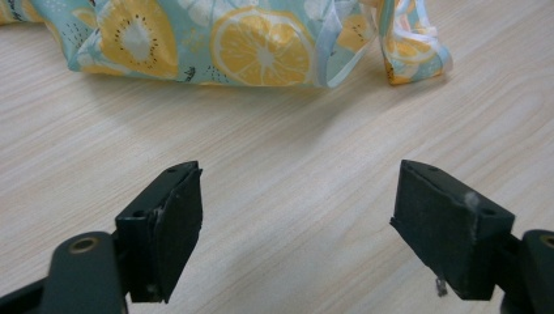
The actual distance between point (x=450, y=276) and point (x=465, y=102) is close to 13 cm.
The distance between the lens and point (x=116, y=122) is 17 cm.
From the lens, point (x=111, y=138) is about 17 cm away.
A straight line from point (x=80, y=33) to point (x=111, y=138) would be 7 cm long.
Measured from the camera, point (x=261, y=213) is 14 cm away.
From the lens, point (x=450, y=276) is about 7 cm away.
